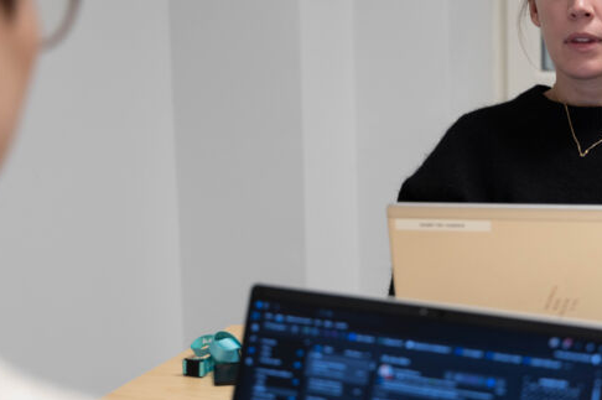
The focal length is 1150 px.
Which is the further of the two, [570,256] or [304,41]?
[304,41]

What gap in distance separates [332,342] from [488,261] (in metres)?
0.37

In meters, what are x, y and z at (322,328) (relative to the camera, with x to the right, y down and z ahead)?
(0.02, 0.12, 1.07)

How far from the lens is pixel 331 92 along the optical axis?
10.1ft

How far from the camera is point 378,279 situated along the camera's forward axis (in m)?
3.18

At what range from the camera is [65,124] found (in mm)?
2753

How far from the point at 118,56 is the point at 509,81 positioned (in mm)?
1101

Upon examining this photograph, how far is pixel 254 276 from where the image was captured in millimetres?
3129

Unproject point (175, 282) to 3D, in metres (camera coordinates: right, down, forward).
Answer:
(-0.35, 0.23, 3.24)

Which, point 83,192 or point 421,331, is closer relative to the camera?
point 421,331

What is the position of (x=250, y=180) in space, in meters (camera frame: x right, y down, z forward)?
(-0.13, -0.05, 3.09)

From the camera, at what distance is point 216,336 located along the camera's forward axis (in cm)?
172

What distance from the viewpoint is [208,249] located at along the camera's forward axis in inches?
125

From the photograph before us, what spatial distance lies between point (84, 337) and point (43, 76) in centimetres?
67

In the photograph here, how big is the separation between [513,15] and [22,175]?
142cm

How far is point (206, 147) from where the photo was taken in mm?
3129

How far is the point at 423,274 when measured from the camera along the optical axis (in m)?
1.41

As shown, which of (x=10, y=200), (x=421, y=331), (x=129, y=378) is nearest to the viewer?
(x=421, y=331)

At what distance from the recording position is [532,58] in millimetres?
3207

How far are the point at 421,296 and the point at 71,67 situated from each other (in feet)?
5.16

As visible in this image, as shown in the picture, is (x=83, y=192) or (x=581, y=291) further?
(x=83, y=192)

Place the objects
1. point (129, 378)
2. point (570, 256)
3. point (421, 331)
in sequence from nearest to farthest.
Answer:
point (421, 331), point (570, 256), point (129, 378)

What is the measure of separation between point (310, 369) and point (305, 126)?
1977mm
